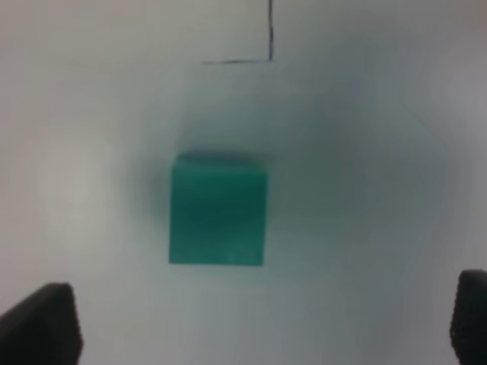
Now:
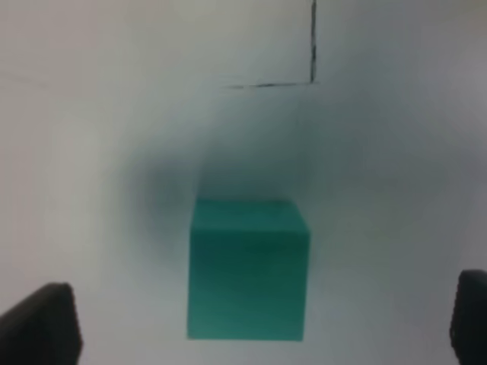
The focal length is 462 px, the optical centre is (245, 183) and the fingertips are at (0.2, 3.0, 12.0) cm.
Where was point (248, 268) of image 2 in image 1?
[219, 202]
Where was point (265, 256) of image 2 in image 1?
[232, 193]
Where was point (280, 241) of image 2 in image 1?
[243, 181]
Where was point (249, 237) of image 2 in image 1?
[219, 177]
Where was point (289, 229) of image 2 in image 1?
[250, 173]
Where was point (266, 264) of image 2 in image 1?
[232, 199]
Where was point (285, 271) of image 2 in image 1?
[248, 205]
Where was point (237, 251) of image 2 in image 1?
[209, 188]
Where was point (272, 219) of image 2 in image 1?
[238, 167]
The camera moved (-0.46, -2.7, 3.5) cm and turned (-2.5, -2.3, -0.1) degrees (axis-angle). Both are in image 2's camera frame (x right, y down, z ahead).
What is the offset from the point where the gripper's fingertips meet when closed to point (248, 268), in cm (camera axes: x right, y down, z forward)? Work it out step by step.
Match in image 1: (219, 202)
Lens distortion: small
Corrected for the turn = (219, 202) rotated by (2.5, 2.3, 0.1) degrees = (238, 182)
Disparity in y = 182 - 268 = -86 px
Pixels from centre = 182 - 183 = -1 px
Depth = (focal length * move down - pixels from centre * move ahead) / disparity = (462 * (-2.7) - (-1) * 3.5) / (-86) = (-1247.4 - (-3.5)) / (-86) = -1243.9 / (-86) = 14.5 cm
Right of the camera = (x - centre x) * depth / focal length = (248 - 245) * 14.5 / 462 = 0.1 cm
Down from the camera = (y - centre y) * depth / focal length = (268 - 183) * 14.5 / 462 = 2.7 cm
From the fingertips = (right, down, depth) - fingertips = (0.1, 2.7, 14.5) - (0.2, 3.0, 12.0) = (-0.1, -0.3, 2.5) cm
Would the fingertips close on that exact spot? no
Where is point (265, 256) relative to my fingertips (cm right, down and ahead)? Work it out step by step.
Match in image 1: (232, 193)
Lens distortion: small
Corrected for the turn = (232, 193) rotated by (2.5, 2.3, 0.1) degrees = (251, 173)
Disparity in y = 173 - 256 = -83 px
Pixels from centre = 173 - 183 = -10 px
Depth = (focal length * move down - pixels from centre * move ahead) / disparity = (462 * (-2.7) - (-10) * 3.5) / (-83) = (-1247.4 - (-35)) / (-83) = -1212.4 / (-83) = 14.6 cm
Right of the camera = (x - centre x) * depth / focal length = (265 - 245) * 14.6 / 462 = 0.6 cm
Down from the camera = (y - centre y) * depth / focal length = (256 - 183) * 14.6 / 462 = 2.3 cm
From the fingertips = (right, down, depth) - fingertips = (0.6, 2.3, 14.6) - (0.2, 3.0, 12.0) = (0.4, -0.7, 2.6) cm
Would the fingertips close on that exact spot? no
